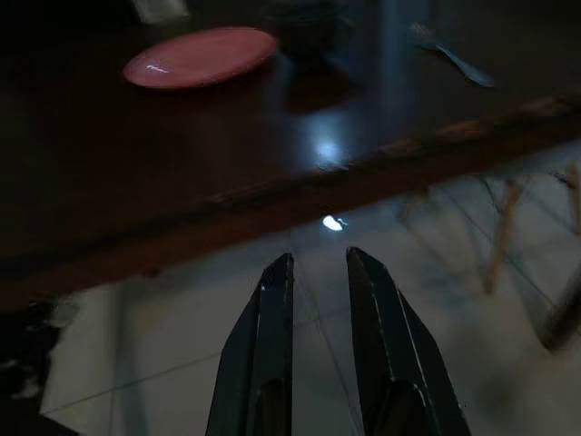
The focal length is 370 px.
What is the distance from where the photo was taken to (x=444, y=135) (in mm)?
318

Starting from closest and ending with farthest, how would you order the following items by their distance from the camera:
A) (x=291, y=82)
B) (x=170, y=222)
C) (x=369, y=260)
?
1. (x=369, y=260)
2. (x=170, y=222)
3. (x=291, y=82)

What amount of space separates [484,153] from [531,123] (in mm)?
47

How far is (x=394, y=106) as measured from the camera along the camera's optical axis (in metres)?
0.365

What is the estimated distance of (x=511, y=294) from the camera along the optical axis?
94.4cm

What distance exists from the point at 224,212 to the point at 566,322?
83.3 cm

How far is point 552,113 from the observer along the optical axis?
32.7 cm

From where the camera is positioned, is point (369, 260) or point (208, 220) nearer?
point (369, 260)

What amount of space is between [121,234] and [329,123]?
21.7 centimetres

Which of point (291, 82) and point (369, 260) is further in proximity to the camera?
point (291, 82)

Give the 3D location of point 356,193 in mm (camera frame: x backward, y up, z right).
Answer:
(-327, 19, 54)

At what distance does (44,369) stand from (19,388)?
0.210 feet

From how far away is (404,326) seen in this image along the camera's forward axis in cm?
7.6

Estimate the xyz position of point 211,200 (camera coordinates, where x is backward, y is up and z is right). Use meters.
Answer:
(-0.314, 0.012, -0.070)

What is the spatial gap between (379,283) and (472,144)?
28.6 centimetres

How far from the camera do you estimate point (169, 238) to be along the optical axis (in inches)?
12.36

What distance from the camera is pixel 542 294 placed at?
0.928 meters

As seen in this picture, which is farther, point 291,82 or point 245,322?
point 291,82

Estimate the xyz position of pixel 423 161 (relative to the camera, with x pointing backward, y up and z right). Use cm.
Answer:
(-32.2, 4.7, 11.3)

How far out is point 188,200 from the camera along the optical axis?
1.054 ft

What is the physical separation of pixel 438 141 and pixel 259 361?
11.63 inches

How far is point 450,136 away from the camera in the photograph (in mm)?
319

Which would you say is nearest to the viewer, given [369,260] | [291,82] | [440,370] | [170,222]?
[440,370]
